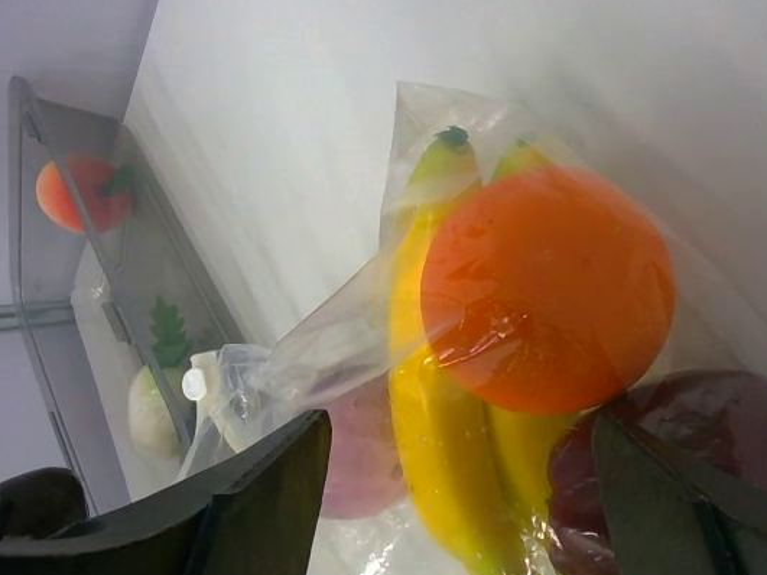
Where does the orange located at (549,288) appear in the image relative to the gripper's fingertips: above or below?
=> Above
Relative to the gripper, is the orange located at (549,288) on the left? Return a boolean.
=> False
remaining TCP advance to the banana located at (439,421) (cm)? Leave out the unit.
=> 1
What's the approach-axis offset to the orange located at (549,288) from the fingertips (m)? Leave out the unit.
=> 0.02
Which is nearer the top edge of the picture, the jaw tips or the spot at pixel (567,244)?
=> The spot at pixel (567,244)
